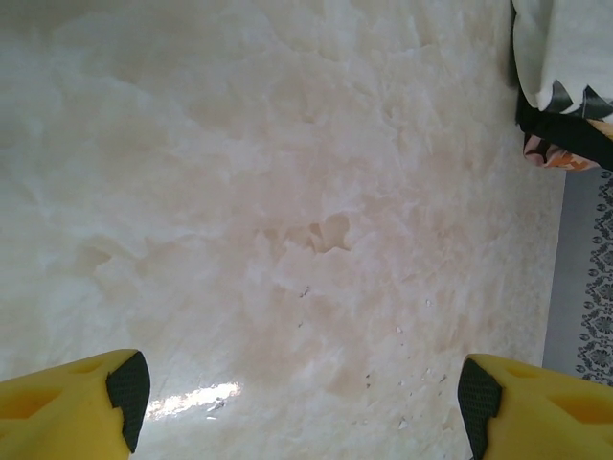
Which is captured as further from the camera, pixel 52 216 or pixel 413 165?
pixel 413 165

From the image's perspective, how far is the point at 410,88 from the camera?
30.9cm

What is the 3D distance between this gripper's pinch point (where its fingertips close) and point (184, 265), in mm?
115

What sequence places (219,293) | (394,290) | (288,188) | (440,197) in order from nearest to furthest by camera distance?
(219,293) → (288,188) → (394,290) → (440,197)

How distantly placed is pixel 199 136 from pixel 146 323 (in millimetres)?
95

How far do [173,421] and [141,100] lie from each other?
0.16 metres

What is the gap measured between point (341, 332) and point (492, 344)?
0.32 meters

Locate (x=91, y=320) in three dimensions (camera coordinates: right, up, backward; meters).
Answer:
(-0.091, -0.038, -0.163)

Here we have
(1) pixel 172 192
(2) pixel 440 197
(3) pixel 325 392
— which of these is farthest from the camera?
(2) pixel 440 197

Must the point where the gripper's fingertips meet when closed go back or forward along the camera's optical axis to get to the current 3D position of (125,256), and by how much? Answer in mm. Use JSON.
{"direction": "forward", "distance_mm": 77}

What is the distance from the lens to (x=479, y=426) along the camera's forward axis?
8.6cm

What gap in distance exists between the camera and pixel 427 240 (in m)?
0.35

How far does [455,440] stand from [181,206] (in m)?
0.44

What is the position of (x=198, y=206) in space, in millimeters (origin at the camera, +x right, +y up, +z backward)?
(-52, 14, -192)

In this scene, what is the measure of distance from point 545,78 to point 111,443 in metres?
0.47

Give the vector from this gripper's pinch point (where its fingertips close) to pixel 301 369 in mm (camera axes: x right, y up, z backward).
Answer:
(0, -57, -160)

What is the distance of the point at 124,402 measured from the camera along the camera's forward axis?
0.277ft

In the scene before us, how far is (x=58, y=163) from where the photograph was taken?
0.15 m

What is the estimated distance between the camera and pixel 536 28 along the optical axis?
40.7 centimetres

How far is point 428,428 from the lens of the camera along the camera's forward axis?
389mm

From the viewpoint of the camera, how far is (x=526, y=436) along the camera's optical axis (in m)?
0.07

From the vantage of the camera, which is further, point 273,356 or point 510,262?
point 510,262

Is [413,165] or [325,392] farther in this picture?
[413,165]

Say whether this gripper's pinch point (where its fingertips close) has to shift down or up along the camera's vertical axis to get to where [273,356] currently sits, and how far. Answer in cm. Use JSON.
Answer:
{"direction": "down", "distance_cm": 4.3}

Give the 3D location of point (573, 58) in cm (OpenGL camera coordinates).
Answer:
(28.2, 18.0, -38.5)

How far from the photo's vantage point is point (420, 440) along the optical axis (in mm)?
380

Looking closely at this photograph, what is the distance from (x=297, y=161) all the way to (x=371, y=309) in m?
0.14
